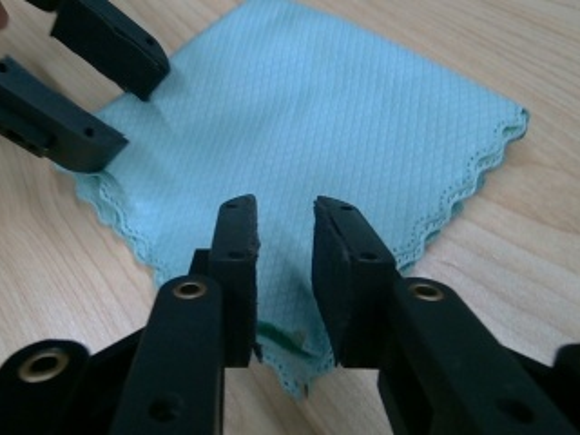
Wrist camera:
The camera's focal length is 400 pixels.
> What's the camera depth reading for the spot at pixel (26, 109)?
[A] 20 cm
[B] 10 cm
B
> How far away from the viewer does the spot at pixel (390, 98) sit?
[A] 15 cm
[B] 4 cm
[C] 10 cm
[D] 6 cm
A
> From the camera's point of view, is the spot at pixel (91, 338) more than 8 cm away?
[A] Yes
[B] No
A
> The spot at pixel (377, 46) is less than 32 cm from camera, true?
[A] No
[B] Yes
B
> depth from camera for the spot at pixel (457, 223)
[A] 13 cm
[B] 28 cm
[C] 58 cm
A
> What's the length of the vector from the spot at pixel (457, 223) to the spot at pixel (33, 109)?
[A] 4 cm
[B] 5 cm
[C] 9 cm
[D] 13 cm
D
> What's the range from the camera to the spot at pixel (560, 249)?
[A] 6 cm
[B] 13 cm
B
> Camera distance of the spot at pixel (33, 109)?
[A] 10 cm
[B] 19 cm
A
